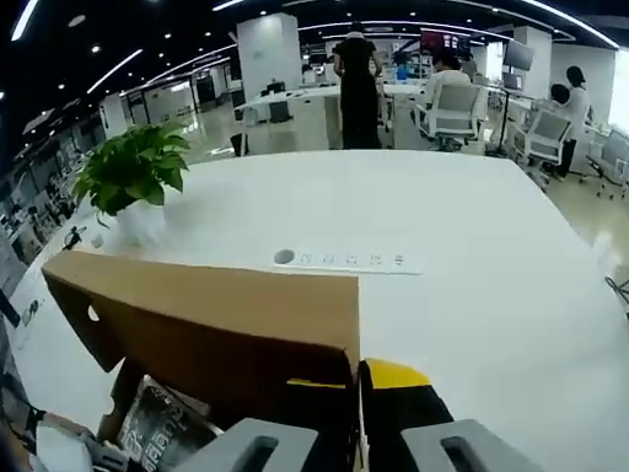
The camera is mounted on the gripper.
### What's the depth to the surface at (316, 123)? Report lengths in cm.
approx. 282.0 centimeters

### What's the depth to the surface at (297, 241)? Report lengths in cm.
approx. 51.9 centimeters

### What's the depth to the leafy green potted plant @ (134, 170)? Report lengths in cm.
approx. 50.0 centimeters

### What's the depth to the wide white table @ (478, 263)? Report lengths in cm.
approx. 39.3 centimeters

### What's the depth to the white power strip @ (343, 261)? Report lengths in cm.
approx. 45.5 centimeters

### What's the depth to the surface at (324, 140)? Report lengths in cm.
approx. 292.3 centimeters

